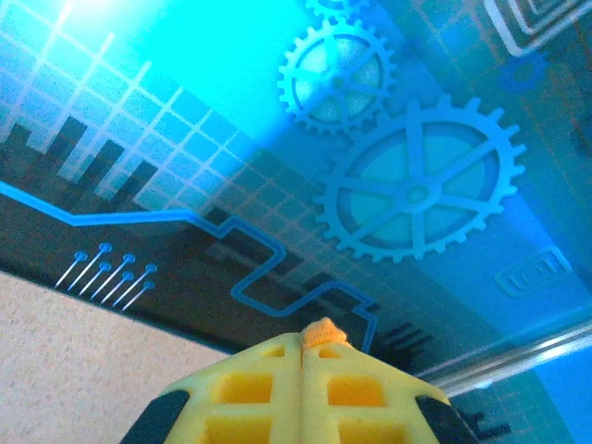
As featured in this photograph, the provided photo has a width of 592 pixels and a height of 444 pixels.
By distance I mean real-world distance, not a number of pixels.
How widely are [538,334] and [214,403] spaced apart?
96.2cm

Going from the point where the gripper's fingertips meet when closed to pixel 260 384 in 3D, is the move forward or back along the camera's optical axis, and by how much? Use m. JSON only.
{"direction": "back", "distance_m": 0.021}

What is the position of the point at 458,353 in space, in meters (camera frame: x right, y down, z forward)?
(0.387, 0.315, 0.851)

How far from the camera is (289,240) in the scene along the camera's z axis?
54.2 cm

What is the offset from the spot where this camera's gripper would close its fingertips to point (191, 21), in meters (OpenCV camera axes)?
(-0.097, -0.217, 0.233)

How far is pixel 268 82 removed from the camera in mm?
372

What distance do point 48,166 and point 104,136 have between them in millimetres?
85

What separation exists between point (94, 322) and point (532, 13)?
693 mm

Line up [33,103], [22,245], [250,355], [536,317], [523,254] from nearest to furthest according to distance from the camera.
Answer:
[250,355] < [33,103] < [22,245] < [523,254] < [536,317]

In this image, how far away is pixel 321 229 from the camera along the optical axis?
0.530 meters

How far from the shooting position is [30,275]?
540 mm

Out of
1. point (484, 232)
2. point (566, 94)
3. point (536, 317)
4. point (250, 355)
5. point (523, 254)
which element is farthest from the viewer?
point (536, 317)

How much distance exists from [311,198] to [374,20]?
224 millimetres

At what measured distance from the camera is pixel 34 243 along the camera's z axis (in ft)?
1.641

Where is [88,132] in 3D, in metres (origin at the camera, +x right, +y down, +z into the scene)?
(-0.229, -0.098, 0.393)

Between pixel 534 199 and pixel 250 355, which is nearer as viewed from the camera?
pixel 250 355

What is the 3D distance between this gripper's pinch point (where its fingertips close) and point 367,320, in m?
0.660

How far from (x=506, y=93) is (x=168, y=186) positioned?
0.413m

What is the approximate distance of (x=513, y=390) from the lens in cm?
83.0

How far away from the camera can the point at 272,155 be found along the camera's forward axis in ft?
1.428

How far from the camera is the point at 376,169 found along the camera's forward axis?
1.518 ft

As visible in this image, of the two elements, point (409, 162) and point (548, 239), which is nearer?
point (409, 162)

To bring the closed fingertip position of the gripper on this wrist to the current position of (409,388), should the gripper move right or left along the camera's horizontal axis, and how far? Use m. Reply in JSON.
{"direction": "right", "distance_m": 0.019}

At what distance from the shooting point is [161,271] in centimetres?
56.2

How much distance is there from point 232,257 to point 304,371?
49.5 cm

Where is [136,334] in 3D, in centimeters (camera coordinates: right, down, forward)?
(-27.1, 19.2, 60.7)

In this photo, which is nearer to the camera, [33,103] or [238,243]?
[33,103]
